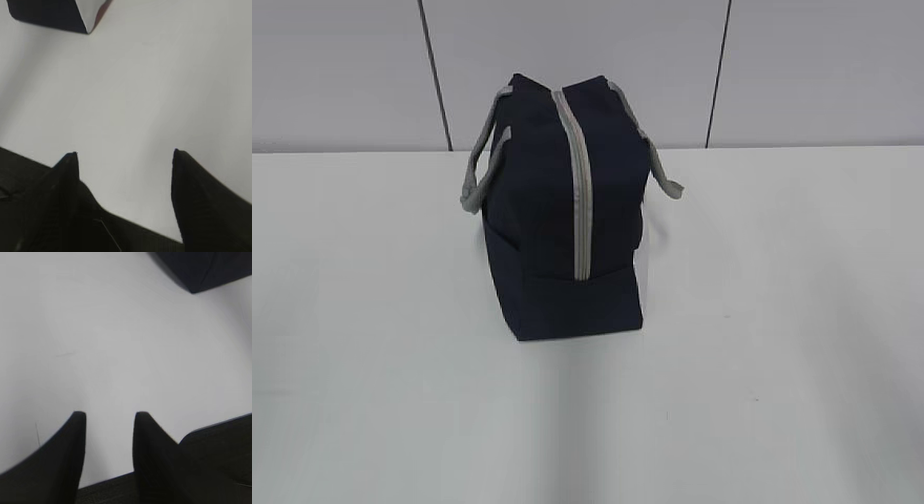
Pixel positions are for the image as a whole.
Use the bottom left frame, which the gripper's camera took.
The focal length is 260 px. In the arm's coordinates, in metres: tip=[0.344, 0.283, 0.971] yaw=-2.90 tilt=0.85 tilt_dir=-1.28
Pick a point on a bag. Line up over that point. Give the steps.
Bag: pixel (211, 267)
Spot straight below the gripper: (119, 478)
Gap right in the picture ~ 0.146 m
Gap up in the picture ~ 0.297 m
Picture right, in the arm's axes = (cos(yaw), sin(yaw)) = (cos(-2.90), sin(-2.90)) = (-0.971, -0.239)
Picture up, in the arm's axes = (-sin(yaw), cos(yaw)) = (0.239, -0.971)
Move = gap right * picture right + gap up * picture up = 0.146 * (-0.971, -0.239) + 0.297 * (0.239, -0.971) = (-0.071, -0.323) m
New position = tip + move = (0.344, 0.283) + (-0.071, -0.323) = (0.273, -0.040) m
Length of the move = sqrt((-0.071)**2 + (-0.323)**2) = 0.331 m
Lined up to begin with (within 0.02 m)? 0.331 >= 0.02, so no
